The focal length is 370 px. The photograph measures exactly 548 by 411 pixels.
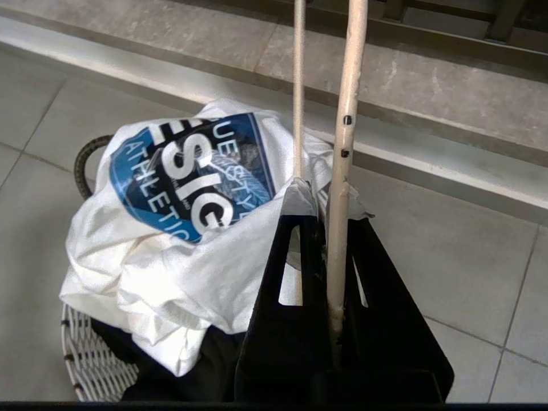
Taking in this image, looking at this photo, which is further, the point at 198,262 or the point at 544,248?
the point at 544,248

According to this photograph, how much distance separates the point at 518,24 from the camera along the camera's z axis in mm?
422

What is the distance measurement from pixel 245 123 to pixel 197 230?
0.11m

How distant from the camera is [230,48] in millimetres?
591

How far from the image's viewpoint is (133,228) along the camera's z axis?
1.141ft

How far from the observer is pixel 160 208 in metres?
0.34

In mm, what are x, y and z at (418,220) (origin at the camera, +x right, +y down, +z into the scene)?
(284, 30, 717)

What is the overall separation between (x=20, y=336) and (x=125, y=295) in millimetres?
690

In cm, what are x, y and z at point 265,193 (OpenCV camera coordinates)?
(-0.8, -1.2, 35.3)

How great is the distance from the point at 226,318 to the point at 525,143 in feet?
1.35

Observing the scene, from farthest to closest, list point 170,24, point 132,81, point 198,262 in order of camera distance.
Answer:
point 132,81 → point 170,24 → point 198,262

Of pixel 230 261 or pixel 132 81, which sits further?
pixel 132 81

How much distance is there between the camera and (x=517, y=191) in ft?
1.99

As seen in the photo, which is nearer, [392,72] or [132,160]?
[132,160]

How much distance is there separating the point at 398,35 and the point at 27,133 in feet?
3.27

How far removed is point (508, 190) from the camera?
0.61 metres

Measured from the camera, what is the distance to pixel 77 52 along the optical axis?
91.0 cm

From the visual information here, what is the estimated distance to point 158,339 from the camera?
1.262ft

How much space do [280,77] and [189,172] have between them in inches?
10.98

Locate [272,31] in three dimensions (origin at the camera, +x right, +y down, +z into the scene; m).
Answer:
(-0.002, -0.270, 0.576)

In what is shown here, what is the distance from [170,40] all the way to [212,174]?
0.39 meters

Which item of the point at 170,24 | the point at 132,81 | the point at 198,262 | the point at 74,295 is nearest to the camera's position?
the point at 198,262

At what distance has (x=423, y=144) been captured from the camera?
59.9cm
